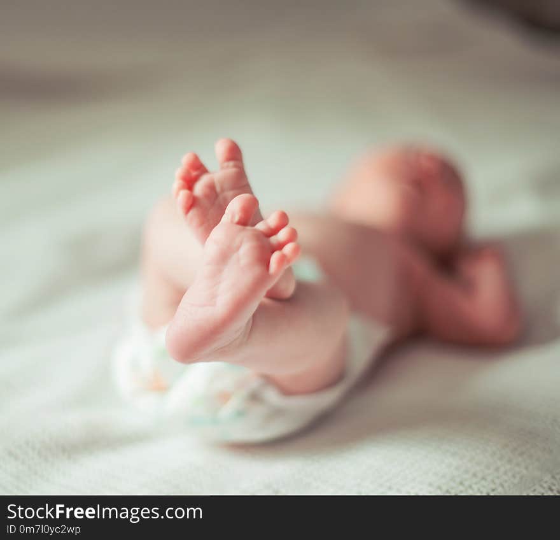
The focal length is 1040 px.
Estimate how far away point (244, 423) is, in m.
0.59
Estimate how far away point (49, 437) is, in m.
0.60
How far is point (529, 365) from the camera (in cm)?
65.0
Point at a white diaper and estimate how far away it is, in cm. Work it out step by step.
Location: (232, 385)
Endpoints: (121, 391), (371, 362)
Size in pixels = sqrt((371 - 121)**2 + (391 - 362)**2) = 252 px
Physical size ~ 14.5 cm
Distance = focal length * physical size / size in pixels = 1040 * 14.5 / 252 = 59.8 cm
